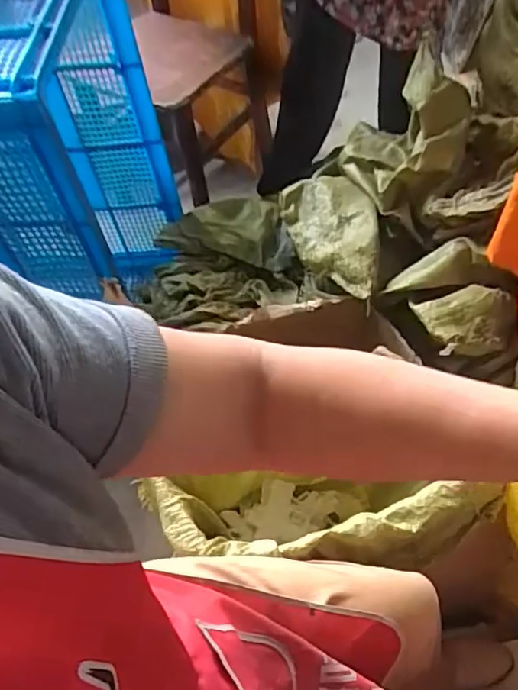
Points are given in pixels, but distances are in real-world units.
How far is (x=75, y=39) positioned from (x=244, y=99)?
60.5 cm

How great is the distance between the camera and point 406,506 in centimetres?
67.9

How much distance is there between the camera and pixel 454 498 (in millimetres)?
679

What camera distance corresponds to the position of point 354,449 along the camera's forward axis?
32.3cm

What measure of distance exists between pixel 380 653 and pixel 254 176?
1.652m

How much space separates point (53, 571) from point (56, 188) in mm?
798

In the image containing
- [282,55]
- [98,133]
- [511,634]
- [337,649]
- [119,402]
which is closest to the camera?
[119,402]

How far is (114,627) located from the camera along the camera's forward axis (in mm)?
260

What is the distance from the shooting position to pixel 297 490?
106.3 cm

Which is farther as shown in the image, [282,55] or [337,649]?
[282,55]

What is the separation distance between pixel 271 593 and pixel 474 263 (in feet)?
2.595

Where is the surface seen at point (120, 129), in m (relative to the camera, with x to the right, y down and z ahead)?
(-0.303, -0.459, 1.416)

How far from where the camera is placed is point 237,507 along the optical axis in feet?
3.527

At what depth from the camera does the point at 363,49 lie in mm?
2067

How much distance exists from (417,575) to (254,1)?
1425 mm

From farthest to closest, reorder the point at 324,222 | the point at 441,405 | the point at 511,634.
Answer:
1. the point at 324,222
2. the point at 511,634
3. the point at 441,405

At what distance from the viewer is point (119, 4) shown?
1235 mm

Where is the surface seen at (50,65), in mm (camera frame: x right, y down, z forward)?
(-424, -555, 1350)

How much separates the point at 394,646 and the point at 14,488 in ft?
1.628

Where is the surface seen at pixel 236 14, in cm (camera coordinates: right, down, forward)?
(-4.4, -78.9, 160.3)

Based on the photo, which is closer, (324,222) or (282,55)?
(324,222)

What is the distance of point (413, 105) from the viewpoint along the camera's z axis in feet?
4.037

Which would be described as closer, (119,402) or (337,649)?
(119,402)
